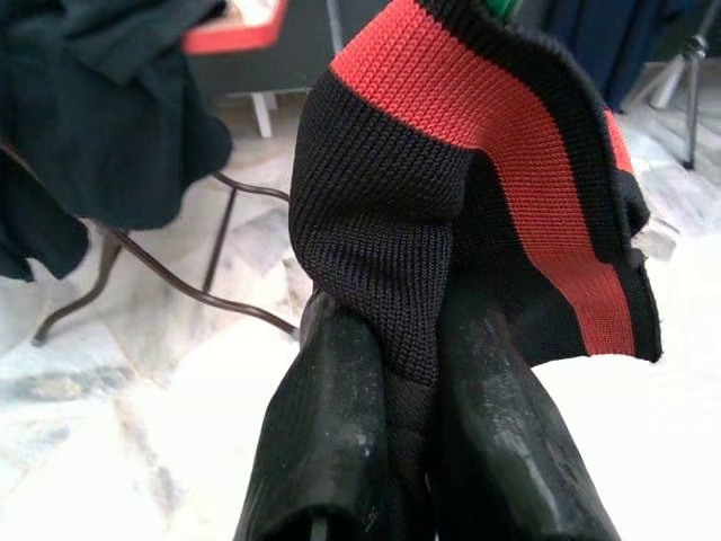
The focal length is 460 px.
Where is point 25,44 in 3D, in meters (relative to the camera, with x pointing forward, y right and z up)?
(0.399, -0.308, 0.199)

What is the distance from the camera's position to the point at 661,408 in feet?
2.855

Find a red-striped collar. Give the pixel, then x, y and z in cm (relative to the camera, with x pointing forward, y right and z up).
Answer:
(506,145), at (6.9, 2.1, 1.9)

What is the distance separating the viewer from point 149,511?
2.527 feet

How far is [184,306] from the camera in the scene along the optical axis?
42.70 inches

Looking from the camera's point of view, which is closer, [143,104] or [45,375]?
[143,104]

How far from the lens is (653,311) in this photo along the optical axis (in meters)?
0.079

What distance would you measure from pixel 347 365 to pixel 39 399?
111.5 cm

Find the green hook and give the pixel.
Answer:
(504,8)

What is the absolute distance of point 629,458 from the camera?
31.93 inches

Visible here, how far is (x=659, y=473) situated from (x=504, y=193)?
0.944 metres

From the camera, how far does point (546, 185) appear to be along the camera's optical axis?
2.81 inches

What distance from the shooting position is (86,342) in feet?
3.313

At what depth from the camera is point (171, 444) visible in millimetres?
846

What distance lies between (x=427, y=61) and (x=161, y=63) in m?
0.441

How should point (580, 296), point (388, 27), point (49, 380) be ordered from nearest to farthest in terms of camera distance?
point (388, 27)
point (580, 296)
point (49, 380)

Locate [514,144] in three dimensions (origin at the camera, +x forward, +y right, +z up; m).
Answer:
(0.069, 0.022, 0.019)

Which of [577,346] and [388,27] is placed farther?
[577,346]
